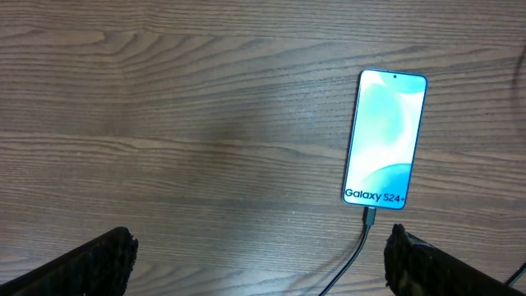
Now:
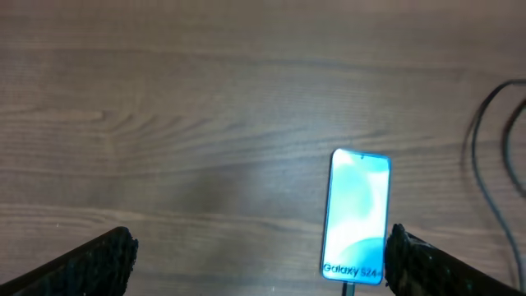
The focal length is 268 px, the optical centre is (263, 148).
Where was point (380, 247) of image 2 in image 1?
[405, 174]
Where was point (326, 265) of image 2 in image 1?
[348, 190]
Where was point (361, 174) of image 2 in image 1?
[392, 96]
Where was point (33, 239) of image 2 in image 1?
[59, 166]
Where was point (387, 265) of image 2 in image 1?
on the gripper
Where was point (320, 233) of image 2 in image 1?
[343, 160]
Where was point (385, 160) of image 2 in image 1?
[422, 80]
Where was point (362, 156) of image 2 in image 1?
[396, 75]
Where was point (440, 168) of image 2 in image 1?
[486, 87]
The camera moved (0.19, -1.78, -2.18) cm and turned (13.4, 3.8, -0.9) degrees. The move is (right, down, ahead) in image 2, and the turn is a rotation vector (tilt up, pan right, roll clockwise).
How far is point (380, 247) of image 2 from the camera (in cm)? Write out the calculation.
Match in image 1: (405, 174)
Lens distortion: small
With the camera's turn undone = (405, 174) rotated by (-13.4, -3.8, 0.9) degrees = (389, 240)
Shift in x = 389 - 380 = 9 px, too small to triangulate
Depth by eye ≈ 32.7 cm
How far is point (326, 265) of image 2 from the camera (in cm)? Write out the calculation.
Match in image 1: (348, 190)
Lens distortion: small
With the camera's turn undone = (348, 190) rotated by (-13.4, -3.8, 0.9) degrees = (333, 258)
Shift in x = 333 - 326 = 7 px, too small to triangulate
Depth by eye ≈ 32.3 cm
